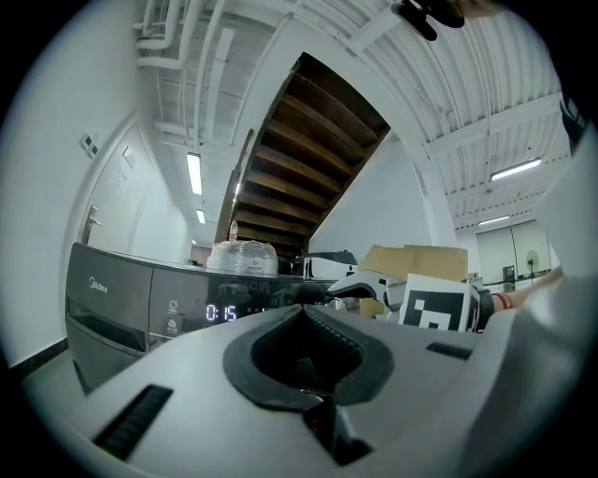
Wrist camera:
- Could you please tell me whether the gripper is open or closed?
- The gripper appears to be open.
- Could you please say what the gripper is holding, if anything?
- Nothing that can be seen.
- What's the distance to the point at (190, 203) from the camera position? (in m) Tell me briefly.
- Roughly 3.12 m.
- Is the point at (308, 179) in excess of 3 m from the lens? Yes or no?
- no
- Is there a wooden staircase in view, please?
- Yes, there is.
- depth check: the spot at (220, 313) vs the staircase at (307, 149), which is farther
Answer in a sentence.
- The staircase, it's more distant.
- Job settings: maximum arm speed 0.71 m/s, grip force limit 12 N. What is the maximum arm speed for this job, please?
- 0.71 m/s
